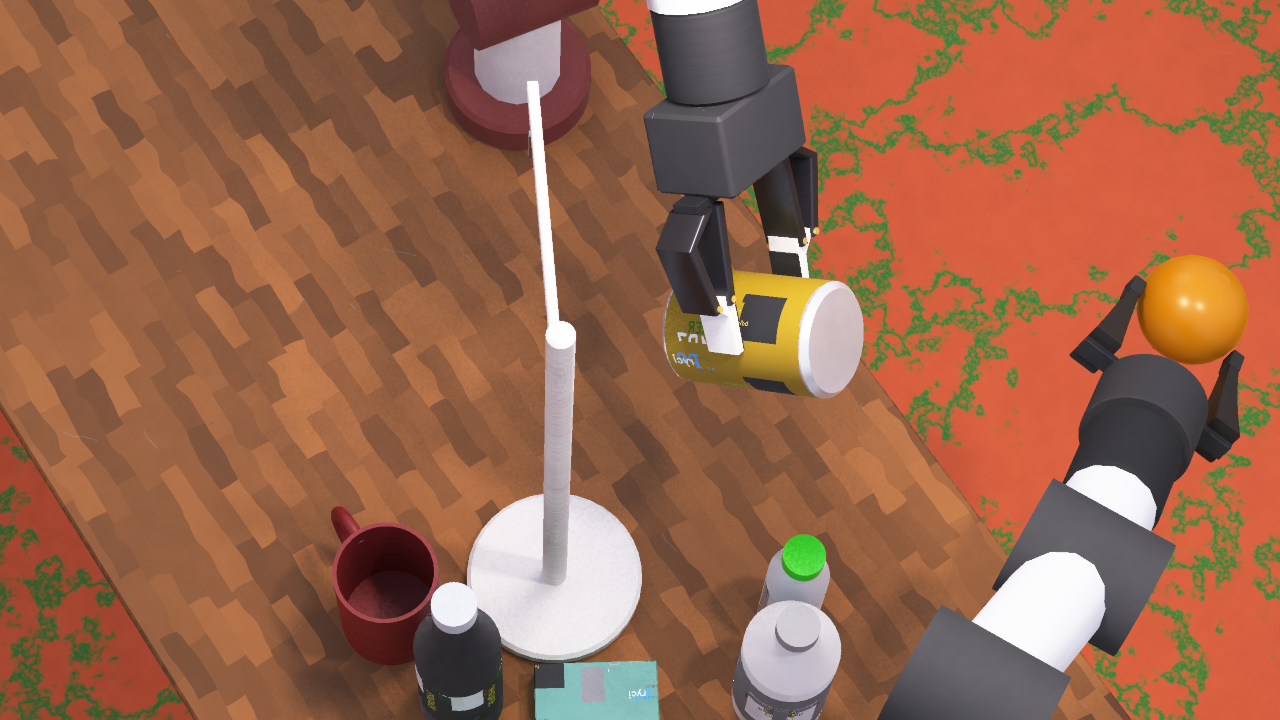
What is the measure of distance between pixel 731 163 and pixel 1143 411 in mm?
392

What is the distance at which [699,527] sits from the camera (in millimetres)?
2063

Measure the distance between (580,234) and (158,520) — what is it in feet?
1.287

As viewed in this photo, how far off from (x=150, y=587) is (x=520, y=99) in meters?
0.471

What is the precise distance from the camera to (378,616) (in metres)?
2.023

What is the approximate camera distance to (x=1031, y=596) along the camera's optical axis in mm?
1720

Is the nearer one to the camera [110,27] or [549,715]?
[549,715]

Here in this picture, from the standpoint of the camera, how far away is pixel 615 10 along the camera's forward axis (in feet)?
9.944

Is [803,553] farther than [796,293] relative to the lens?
Yes

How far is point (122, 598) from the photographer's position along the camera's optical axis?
2.026 meters

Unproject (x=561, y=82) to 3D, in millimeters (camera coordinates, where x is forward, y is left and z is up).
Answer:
(2163, 61, 217)

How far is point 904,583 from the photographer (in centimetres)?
205.2

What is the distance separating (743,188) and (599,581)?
45.9cm

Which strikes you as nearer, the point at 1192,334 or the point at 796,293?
the point at 796,293

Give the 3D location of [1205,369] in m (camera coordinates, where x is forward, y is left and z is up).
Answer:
(2.892, -0.592, -0.010)

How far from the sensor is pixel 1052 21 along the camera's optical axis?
3046 mm

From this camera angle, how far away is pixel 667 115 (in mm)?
1662

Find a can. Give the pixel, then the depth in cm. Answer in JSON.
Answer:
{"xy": [777, 337], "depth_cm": 170.6}
